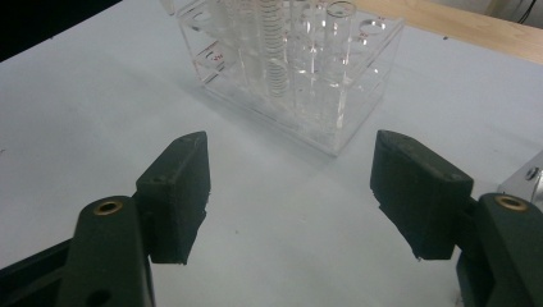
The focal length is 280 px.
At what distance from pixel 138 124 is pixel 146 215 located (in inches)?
8.23

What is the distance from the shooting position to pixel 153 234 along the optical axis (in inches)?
2.86

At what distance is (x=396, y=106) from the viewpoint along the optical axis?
24.1 centimetres

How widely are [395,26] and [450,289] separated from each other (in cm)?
16.8

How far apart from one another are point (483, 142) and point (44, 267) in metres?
0.264

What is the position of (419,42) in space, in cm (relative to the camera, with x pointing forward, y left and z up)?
(28.7, -15.4, 11.5)

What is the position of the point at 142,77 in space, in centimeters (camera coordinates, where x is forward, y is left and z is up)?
(29.5, 13.7, 8.1)

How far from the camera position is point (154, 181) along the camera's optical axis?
0.070 metres

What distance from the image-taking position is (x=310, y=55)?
0.591ft

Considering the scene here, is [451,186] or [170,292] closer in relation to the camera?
[451,186]

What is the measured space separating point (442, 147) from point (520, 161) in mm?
52

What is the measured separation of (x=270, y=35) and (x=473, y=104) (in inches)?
7.21

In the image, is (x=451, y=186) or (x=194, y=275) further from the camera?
(x=194, y=275)

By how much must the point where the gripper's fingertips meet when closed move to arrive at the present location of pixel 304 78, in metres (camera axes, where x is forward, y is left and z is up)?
(0.069, -0.013, 0.055)

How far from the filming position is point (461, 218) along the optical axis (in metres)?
0.072

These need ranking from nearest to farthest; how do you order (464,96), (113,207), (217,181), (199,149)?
1. (113,207)
2. (199,149)
3. (217,181)
4. (464,96)

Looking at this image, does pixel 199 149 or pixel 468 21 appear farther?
pixel 468 21

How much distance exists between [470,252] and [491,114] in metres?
0.214

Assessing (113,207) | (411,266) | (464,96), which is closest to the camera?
(113,207)

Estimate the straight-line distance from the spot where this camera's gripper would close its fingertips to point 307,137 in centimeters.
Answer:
12.1

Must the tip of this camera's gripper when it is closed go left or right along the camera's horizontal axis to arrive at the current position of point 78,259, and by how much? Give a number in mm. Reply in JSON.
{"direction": "left", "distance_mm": 46}

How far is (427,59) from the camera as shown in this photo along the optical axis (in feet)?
0.892

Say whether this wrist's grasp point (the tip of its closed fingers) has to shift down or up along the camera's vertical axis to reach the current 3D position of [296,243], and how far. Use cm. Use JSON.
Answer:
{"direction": "down", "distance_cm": 5.2}

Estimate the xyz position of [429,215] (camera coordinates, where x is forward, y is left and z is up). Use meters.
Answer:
(0.075, -0.043, -0.017)

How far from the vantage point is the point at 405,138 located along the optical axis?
0.094m

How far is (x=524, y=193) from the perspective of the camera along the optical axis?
151 millimetres

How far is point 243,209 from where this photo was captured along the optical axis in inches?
7.81
